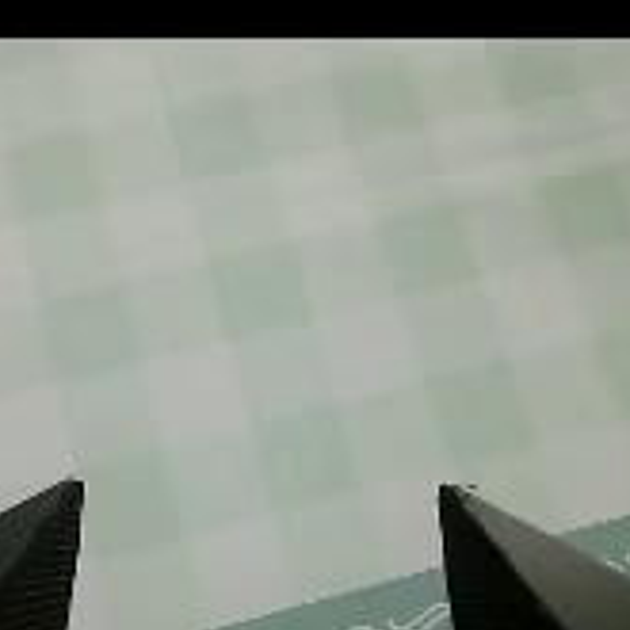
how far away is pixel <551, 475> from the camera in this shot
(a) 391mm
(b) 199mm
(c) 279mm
a
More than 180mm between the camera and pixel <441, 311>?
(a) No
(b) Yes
b
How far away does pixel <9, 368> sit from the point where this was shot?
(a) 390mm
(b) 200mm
a
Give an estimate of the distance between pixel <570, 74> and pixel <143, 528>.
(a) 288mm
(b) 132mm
a
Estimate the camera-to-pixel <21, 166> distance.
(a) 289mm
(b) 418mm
b
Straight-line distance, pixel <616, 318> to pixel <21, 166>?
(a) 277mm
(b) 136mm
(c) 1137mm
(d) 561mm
a
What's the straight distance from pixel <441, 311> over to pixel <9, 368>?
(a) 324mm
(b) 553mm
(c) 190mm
c
